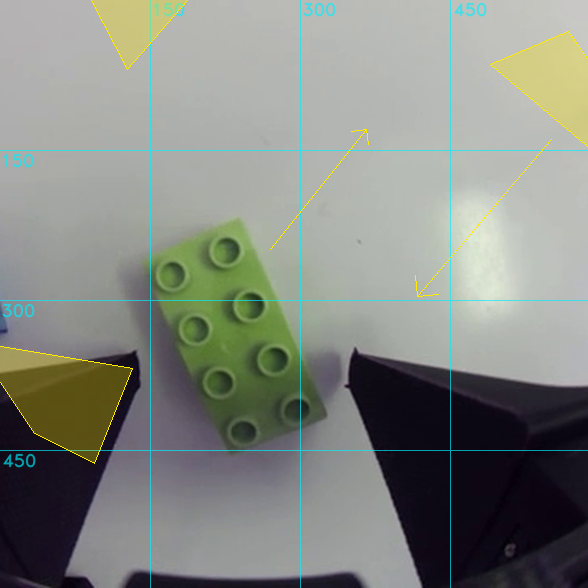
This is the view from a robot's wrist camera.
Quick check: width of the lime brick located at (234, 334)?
about 1.2 inches

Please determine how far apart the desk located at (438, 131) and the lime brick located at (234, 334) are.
about 4.1 inches

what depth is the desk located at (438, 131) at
about 4.7 inches

